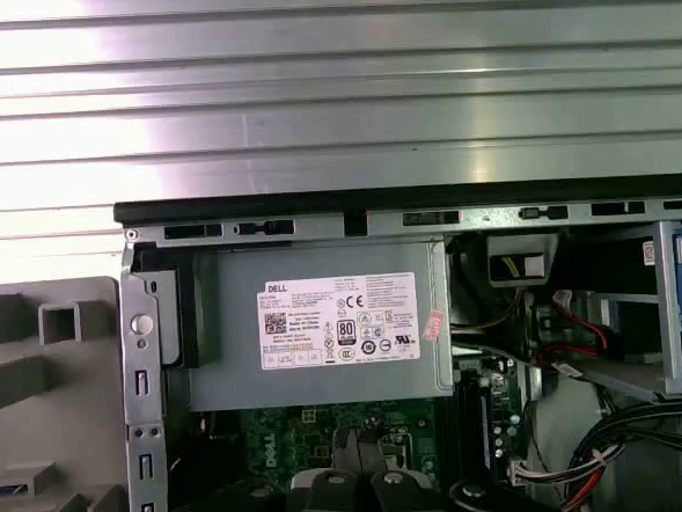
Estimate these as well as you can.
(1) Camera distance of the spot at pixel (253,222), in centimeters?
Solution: 21.4 cm.
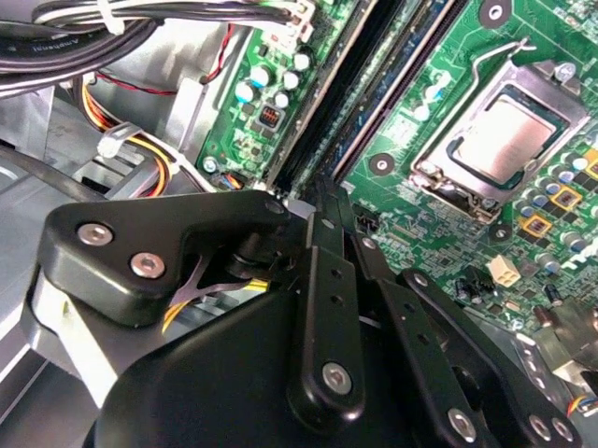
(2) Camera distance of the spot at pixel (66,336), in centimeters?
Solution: 7.5 cm.
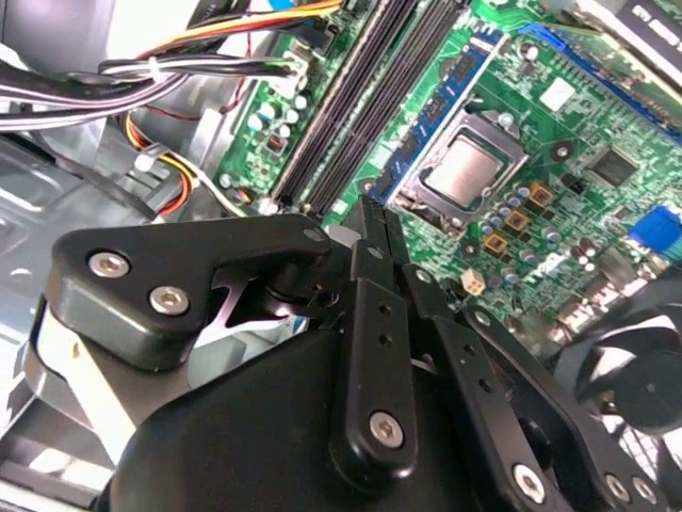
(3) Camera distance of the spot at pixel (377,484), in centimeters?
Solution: 6.2 cm.
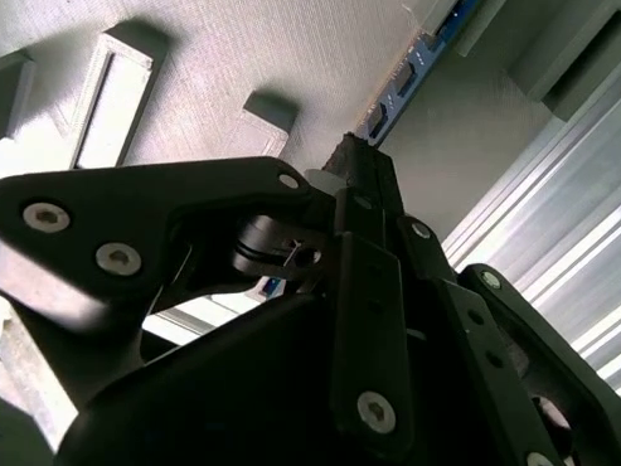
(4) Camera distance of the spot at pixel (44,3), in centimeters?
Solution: 15.4 cm.
